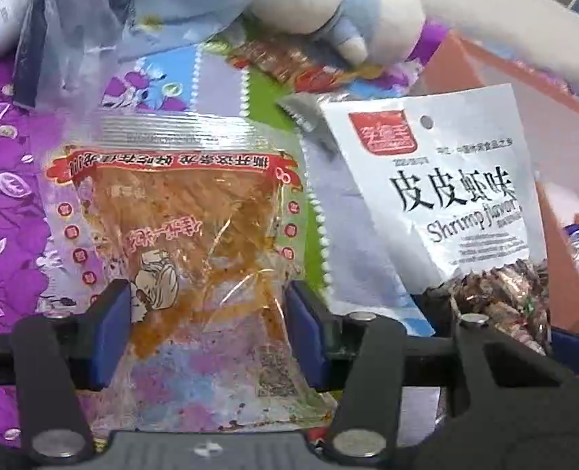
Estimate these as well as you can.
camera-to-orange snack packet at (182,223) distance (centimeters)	16.3
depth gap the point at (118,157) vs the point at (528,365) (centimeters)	8.0
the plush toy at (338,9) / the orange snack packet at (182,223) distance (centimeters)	40.1
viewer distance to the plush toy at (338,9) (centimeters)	48.4
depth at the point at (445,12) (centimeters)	66.9
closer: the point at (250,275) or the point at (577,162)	point at (250,275)
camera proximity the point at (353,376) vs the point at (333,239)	point at (353,376)
